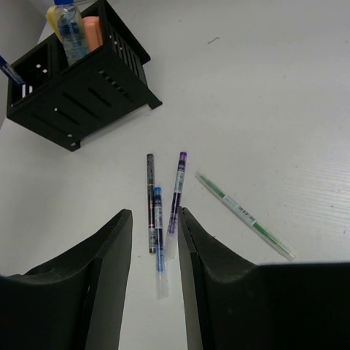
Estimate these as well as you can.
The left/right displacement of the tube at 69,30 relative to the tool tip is 0.114 meters left.
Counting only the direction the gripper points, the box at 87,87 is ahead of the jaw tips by 0.260 meters.
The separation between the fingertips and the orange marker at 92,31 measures 0.313 meters.
